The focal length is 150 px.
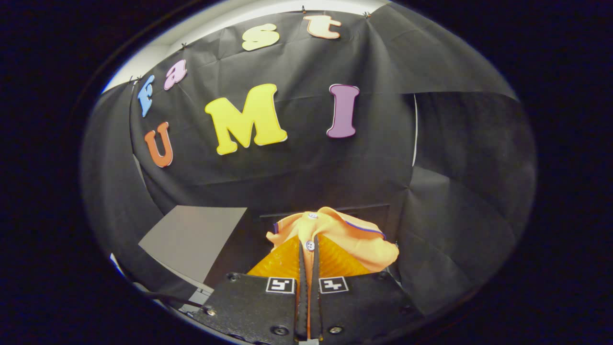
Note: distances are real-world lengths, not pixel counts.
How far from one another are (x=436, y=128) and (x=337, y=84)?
47.6 centimetres

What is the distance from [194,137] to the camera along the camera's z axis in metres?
0.60

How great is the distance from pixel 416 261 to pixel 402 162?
2.125 feet

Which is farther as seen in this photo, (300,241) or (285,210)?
(285,210)

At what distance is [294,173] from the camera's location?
711mm

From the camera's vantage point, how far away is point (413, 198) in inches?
26.27

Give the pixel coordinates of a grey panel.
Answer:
(191, 239)

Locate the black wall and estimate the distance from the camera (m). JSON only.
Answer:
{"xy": [297, 167], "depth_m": 0.699}

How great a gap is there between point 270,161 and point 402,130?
651mm

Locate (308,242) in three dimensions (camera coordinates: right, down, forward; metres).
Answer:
(-0.002, 0.065, 0.116)

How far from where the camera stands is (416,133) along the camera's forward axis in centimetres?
61.1

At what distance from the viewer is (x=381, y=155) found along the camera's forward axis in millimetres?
672

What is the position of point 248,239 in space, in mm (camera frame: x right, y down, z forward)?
(-186, 222, 393)

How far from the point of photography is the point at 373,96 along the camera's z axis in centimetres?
55.6

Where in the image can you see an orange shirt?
(345, 237)

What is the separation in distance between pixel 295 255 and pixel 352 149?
63.7 cm

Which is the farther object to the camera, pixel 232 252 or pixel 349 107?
pixel 349 107

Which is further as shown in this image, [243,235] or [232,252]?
[243,235]

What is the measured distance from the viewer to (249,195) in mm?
752

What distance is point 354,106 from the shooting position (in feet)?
1.91
